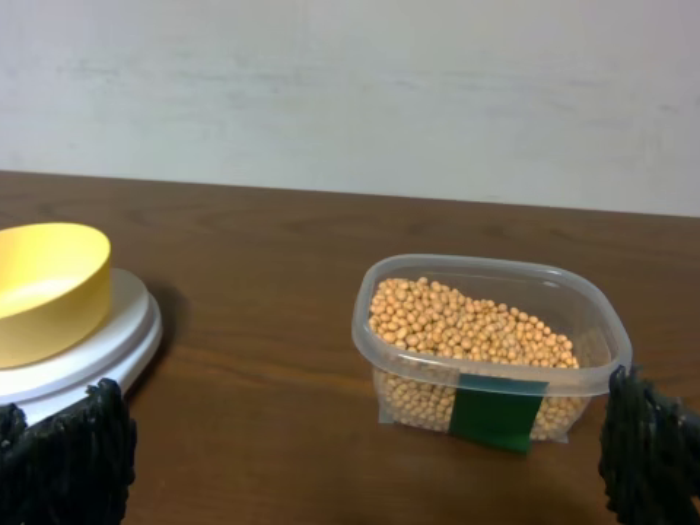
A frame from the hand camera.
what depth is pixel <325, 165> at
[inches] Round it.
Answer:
24 in.
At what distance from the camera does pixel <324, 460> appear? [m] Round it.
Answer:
The depth is 0.28 m.
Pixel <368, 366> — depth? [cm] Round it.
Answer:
Somewhere near 34 cm.
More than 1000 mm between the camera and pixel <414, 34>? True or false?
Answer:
false
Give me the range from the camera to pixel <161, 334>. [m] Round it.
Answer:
Its depth is about 0.35 m.
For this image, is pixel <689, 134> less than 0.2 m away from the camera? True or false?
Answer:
false
